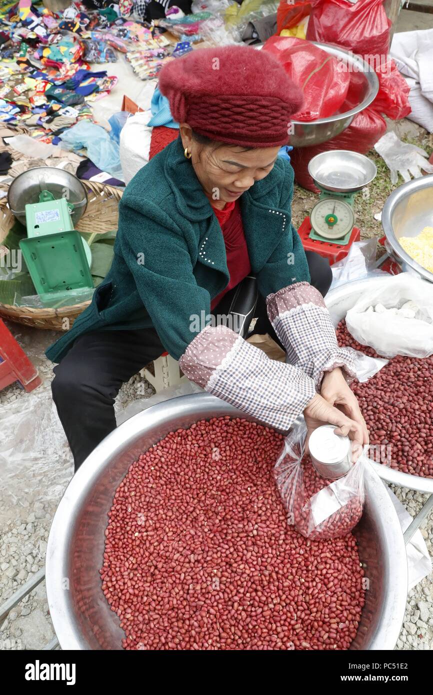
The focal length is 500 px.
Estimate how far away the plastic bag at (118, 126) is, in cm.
338.7
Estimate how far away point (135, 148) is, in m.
2.46
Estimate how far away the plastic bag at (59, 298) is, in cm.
247.9
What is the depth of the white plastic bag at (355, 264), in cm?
270.7
